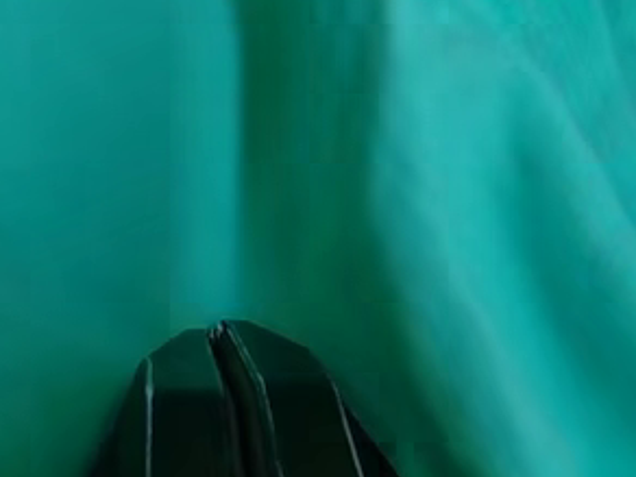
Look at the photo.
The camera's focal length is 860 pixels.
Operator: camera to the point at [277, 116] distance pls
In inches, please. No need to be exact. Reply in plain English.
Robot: Roughly 4 inches from the viewpoint.
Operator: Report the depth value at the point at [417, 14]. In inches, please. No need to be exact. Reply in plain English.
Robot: Roughly 4 inches.
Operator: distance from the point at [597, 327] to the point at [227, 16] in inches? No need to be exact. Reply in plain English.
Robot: Roughly 2 inches.
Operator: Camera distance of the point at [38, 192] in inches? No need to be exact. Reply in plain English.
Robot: 3 inches, roughly.
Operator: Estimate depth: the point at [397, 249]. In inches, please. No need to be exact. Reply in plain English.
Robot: Maybe 3 inches.
